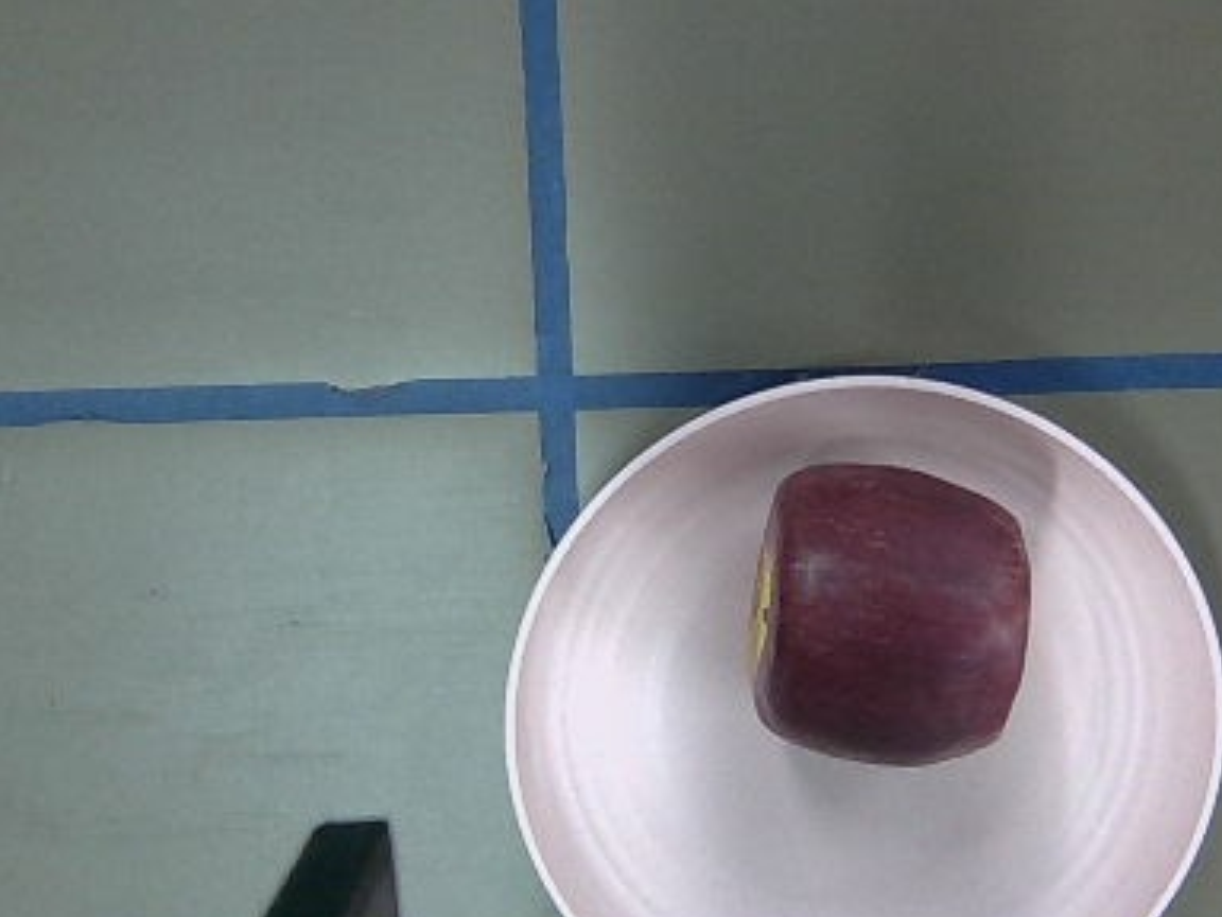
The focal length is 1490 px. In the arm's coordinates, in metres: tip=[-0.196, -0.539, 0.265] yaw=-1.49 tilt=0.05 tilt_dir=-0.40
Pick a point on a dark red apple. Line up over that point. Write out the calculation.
Dark red apple: at (892, 574)
Where the gripper would land: (779, 522)
Offset right in the picture ≈ 0.026 m
Offset up in the picture ≈ -0.010 m
Picture right, in the arm's axes = (cos(yaw), sin(yaw)) = (cos(-1.49), sin(-1.49)) = (0.081, -0.997)
Picture up, in the arm's axes = (-sin(yaw), cos(yaw)) = (0.997, 0.081)
Move = offset right × picture right + offset up × picture up = 0.026 × (0.081, -0.997) + (-0.010) × (0.997, 0.081) = (-0.008, -0.027) m
Target = tip + move = (-0.196, -0.539) + (-0.008, -0.027) = (-0.204, -0.566) m
Length of the move = √((-0.008)² + (-0.027)²) = 0.028 m
Lined up before the move (within 0.02 m)? 0.028 ≥ 0.02, so no
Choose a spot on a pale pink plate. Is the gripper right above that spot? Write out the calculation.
Pale pink plate: at (816, 909)
Where the gripper would land: (779, 522)
Offset right in the picture ≈ 0.011 m
Offset up in the picture ≈ -0.126 m
Picture right, in the arm's axes = (cos(yaw), sin(yaw)) = (cos(-1.49), sin(-1.49)) = (0.081, -0.997)
Picture up, in the arm's axes = (-sin(yaw), cos(yaw)) = (0.997, 0.081)
Move = offset right × picture right + offset up × picture up = 0.011 × (0.081, -0.997) + (-0.126) × (0.997, 0.081) = (-0.125, -0.021) m
Target = tip + move = (-0.196, -0.539) + (-0.125, -0.021) = (-0.321, -0.560) m
Length of the move = √((-0.125)² + (-0.021)²) = 0.127 m
Lined up (within 0.02 m)? 0.127 ≥ 0.02, so no
